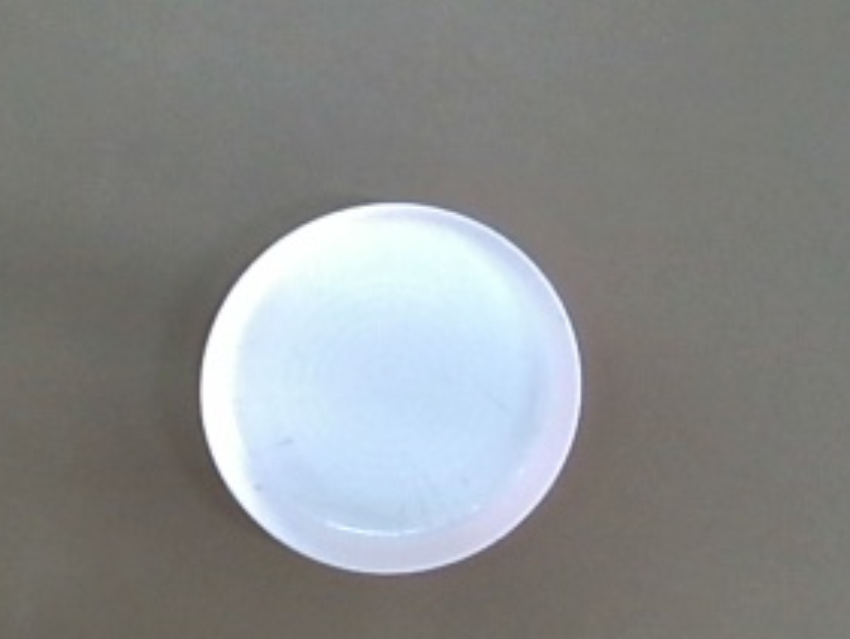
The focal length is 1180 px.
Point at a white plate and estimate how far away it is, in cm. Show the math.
Location: (391, 383)
Endpoints: (201, 387), (579, 387)
Apparent size = 579 − 201 = 378 px
Actual size ≈ 18.6 cm
Depth = focal length × actual size ÷ apparent size = 1180 × 18.6 ÷ 378 = 58.1 cm
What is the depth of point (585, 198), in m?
0.573
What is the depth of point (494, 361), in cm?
58.3
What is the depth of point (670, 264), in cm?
58.0
